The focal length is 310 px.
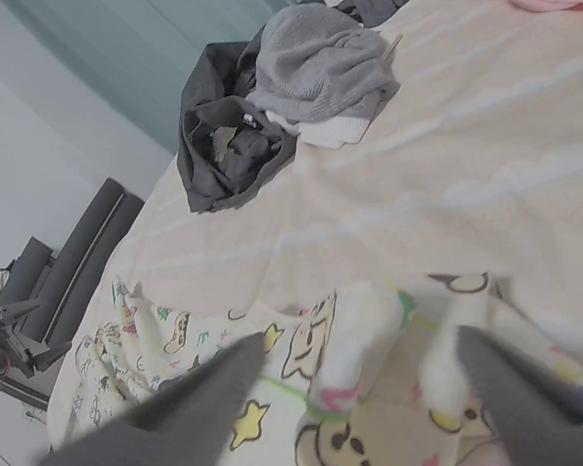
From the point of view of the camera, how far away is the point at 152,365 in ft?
0.92

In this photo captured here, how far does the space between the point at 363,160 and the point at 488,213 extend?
0.12 metres

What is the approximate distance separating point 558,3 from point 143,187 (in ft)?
8.41

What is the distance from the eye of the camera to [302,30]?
0.33 m

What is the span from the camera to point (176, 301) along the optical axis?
1.186 feet

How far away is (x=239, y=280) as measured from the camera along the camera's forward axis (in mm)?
281

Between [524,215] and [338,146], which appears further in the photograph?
[338,146]

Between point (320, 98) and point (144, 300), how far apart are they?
1.159ft

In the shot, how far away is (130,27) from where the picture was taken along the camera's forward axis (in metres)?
1.56

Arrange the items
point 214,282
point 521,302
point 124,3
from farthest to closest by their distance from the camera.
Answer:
point 124,3
point 214,282
point 521,302

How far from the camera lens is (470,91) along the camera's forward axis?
0.18m

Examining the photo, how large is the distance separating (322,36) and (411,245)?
11.89 inches

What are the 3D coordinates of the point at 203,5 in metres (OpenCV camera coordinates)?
(-0.524, -1.169, 1.364)

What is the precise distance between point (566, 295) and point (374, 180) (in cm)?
14.2

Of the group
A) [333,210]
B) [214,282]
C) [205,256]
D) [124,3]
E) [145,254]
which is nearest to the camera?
[333,210]

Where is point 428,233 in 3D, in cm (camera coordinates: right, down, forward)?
(7.2, 0.2, 15.4)

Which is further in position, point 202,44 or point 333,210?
point 202,44

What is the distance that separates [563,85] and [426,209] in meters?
0.12

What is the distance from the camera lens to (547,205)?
10.9 cm

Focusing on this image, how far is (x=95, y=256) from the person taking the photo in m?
1.97

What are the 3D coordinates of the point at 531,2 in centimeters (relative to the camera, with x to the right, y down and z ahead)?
(18.8, -18.1, 15.4)

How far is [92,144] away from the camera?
2053mm

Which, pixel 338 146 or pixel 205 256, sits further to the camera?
pixel 205 256
